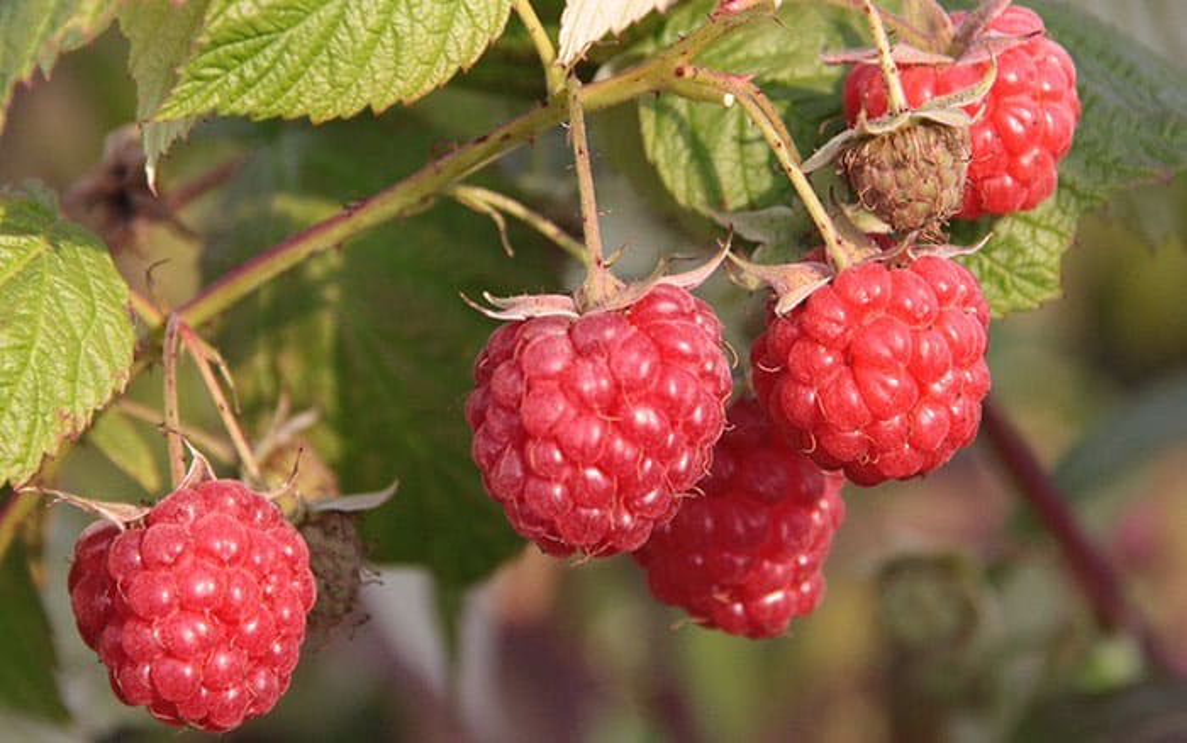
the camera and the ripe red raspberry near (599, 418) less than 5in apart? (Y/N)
N.
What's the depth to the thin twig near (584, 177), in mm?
186mm.
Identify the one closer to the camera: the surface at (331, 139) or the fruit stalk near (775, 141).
The fruit stalk near (775, 141).
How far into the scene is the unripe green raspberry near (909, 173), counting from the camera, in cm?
18.5cm.
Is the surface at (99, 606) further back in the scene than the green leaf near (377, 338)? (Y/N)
N.
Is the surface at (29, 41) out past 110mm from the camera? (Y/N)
Y.
